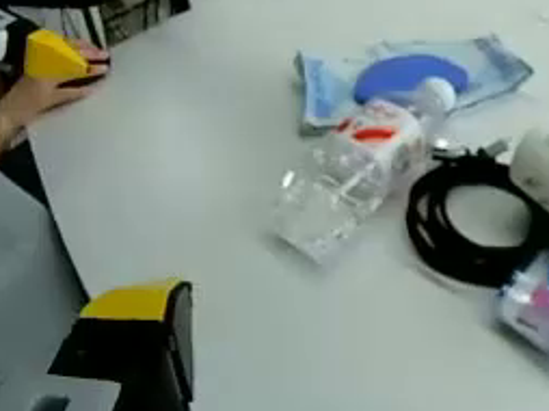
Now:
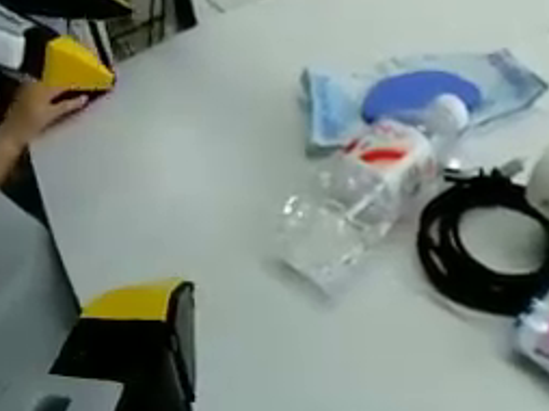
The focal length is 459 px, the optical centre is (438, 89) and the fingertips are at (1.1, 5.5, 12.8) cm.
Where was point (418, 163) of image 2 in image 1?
[407, 142]
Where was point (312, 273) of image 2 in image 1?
[306, 246]
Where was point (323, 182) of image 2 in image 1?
[317, 159]
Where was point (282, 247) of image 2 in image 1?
[276, 222]
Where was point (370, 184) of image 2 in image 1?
[362, 162]
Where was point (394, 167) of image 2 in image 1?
[384, 146]
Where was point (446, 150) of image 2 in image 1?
[434, 130]
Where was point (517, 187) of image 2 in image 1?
[501, 166]
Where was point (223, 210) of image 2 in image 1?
[218, 190]
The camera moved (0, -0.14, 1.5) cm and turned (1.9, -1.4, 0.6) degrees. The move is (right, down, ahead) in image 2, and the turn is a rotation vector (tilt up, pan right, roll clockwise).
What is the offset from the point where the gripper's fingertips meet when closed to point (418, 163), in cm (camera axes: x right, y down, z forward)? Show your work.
Same point in image 1: (407, 142)
Lens distortion: small
With the camera's turn undone = (407, 142) rotated by (-1.9, 1.4, -0.6) degrees = (419, 158)
Disparity in y = 158 − 163 = -5 px, too small to triangulate
Depth by eye ≈ 30.1 cm
Right of the camera = (x − centre x) × depth / focal length = (418 − 438) × 30.1 / 459 = -1.3 cm
Down from the camera = (y − centre y) × depth / focal length = (163 − 89) × 30.1 / 459 = 4.9 cm
Offset = (right, down, depth) − fingertips = (-1.3, 4.9, 30.1) − (1.1, 5.5, 12.8) = (-2.4, -0.6, 17.3) cm
Would closing now pinch that exact spot? no
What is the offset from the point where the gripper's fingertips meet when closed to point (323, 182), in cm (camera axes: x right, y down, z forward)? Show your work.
Same point in image 1: (317, 159)
Lens distortion: small
With the camera's turn undone = (317, 159) rotated by (-1.9, 1.4, -0.6) degrees = (329, 175)
Disparity in y = 175 − 182 = -7 px, too small to triangulate
Depth by eye ≈ 28.3 cm
Right of the camera ≈ -7.4 cm
Down from the camera ≈ 6.0 cm
Offset = (right, down, depth) − fingertips = (-7.4, 6.0, 28.3) − (1.1, 5.5, 12.8) = (-8.5, 0.5, 15.5) cm
Would closing now pinch that exact spot? no
